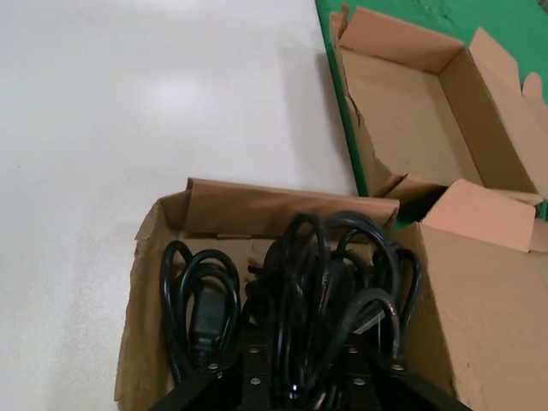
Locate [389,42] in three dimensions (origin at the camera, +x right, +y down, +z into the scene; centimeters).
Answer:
(15.0, -21.8, 44.0)

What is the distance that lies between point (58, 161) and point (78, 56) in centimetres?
12.4

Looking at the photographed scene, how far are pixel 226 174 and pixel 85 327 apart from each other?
0.537ft

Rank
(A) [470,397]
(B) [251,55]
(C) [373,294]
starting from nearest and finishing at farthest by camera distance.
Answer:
1. (C) [373,294]
2. (A) [470,397]
3. (B) [251,55]

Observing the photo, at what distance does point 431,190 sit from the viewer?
0.30 meters

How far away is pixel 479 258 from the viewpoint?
30.7cm

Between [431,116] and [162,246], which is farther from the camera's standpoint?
[431,116]

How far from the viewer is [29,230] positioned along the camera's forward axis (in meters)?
0.24

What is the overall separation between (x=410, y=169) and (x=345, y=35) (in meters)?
0.19

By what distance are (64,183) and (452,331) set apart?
1.043 ft

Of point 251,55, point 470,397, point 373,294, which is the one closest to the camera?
point 373,294

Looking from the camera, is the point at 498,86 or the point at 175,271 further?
the point at 498,86

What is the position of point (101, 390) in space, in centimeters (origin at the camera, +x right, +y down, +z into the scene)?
(-11.1, 11.6, 21.0)

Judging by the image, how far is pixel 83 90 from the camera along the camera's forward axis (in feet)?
1.01

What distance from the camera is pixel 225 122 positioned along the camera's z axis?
33.8 centimetres

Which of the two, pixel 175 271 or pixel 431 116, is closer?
pixel 175 271

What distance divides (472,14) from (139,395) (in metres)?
0.76

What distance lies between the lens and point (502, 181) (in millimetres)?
388

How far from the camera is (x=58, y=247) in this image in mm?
240

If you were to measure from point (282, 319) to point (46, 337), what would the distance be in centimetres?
15.7

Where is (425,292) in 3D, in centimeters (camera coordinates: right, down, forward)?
(11.6, 6.5, 25.7)

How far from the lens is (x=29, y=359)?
207 mm

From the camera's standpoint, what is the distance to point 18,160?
0.26m
